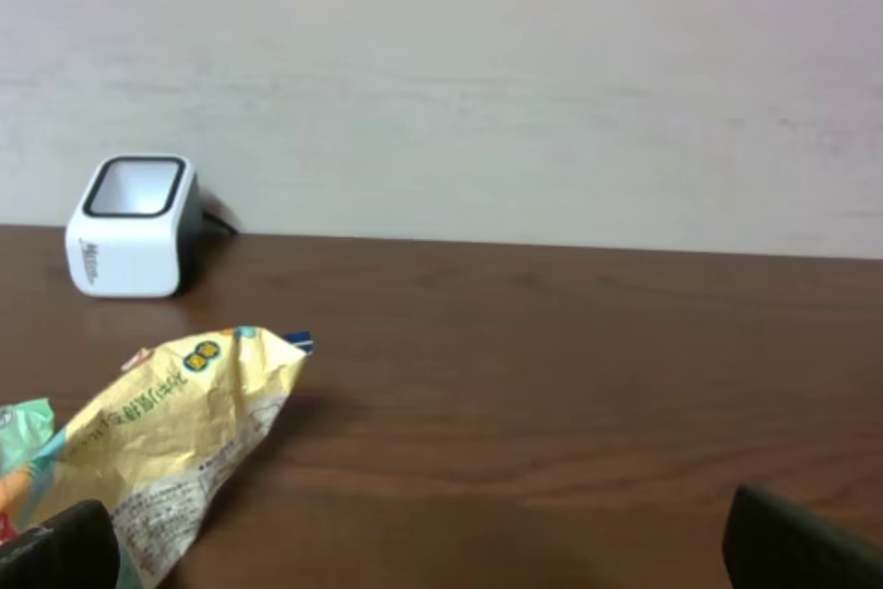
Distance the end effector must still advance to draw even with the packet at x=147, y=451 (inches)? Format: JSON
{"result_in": 5.6}

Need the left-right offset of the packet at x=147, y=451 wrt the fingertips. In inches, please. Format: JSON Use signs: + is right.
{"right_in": -4.5}

